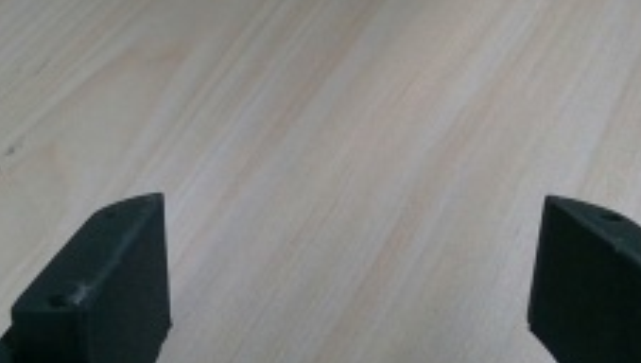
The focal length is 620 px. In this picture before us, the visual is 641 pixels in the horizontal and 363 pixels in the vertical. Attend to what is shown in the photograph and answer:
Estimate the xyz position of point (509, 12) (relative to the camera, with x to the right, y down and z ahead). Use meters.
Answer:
(0.063, -0.056, 0.210)

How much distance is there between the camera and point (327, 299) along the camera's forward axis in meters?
0.161

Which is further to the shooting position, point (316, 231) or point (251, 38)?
point (251, 38)

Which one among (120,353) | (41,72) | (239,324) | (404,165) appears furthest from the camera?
(41,72)

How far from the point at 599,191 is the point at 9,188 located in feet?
0.569

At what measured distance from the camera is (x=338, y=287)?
0.162 meters

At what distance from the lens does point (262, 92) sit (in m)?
0.199

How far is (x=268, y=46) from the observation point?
0.209 m

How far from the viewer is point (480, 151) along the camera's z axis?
0.182 metres

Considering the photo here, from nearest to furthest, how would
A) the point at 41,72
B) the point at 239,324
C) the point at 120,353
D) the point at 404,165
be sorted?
1. the point at 120,353
2. the point at 239,324
3. the point at 404,165
4. the point at 41,72

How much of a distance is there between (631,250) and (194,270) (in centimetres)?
11.5

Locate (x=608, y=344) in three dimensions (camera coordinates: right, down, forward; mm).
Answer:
(39, 22, 85)

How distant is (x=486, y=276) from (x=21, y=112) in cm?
15.6

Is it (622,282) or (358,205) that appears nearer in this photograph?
(622,282)

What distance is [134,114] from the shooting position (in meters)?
0.198

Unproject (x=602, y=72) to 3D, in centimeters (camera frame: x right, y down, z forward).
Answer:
(8.7, -3.4, 19.4)

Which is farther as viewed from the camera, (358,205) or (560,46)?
(560,46)

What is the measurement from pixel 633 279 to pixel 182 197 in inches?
5.08

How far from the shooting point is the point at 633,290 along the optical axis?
80 millimetres

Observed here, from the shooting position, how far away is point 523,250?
16.4 centimetres

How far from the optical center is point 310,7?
0.714ft

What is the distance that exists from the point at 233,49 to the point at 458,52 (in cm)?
7.4

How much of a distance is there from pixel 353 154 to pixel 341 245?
0.030m
